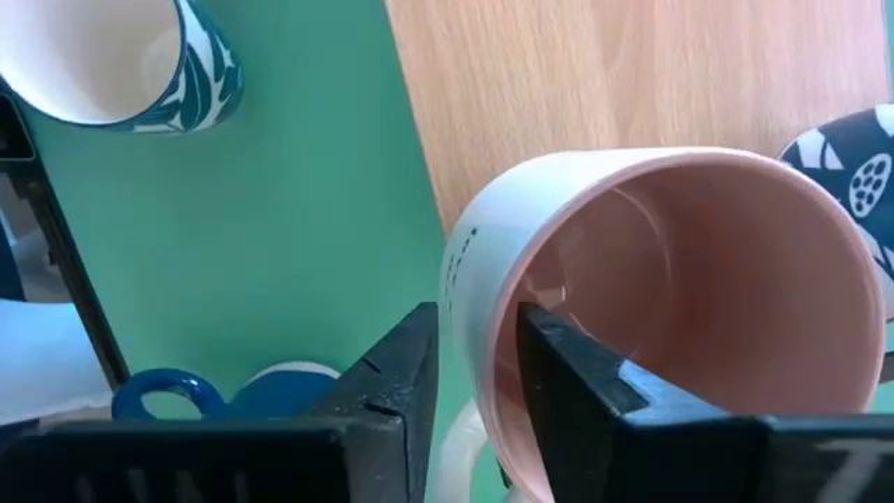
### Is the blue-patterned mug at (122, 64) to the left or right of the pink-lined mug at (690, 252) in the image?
left

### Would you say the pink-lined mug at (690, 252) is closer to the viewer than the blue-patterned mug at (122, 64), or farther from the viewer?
closer

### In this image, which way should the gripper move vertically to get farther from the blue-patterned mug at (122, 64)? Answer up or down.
down

